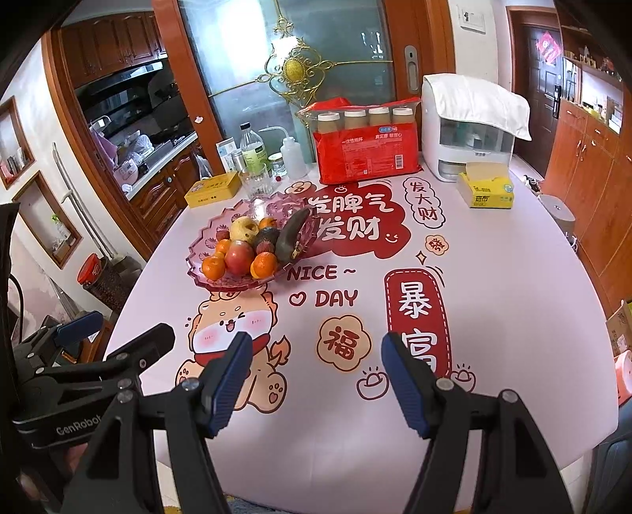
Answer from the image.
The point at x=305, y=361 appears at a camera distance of 33.8cm.
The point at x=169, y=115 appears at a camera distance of 159.4cm.
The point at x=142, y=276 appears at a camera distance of 54.9cm.
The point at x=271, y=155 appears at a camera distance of 70.3cm.
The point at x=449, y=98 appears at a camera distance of 37.6cm.
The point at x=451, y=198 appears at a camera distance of 51.9cm.
